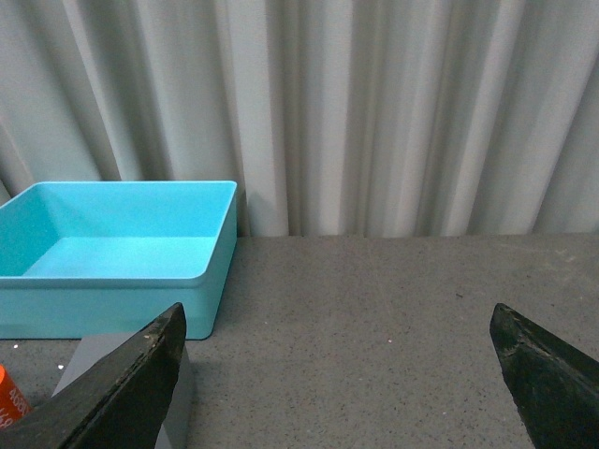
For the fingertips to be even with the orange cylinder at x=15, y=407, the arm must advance 12.1 centimetres.
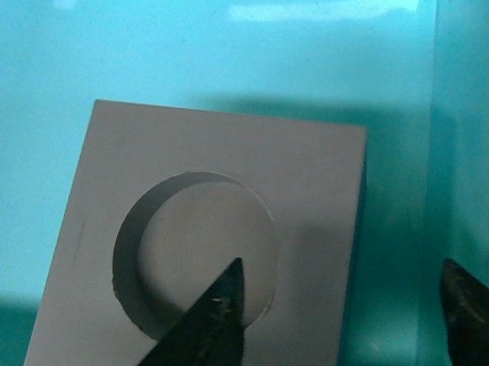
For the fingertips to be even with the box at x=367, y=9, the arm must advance 16.4 centimetres.
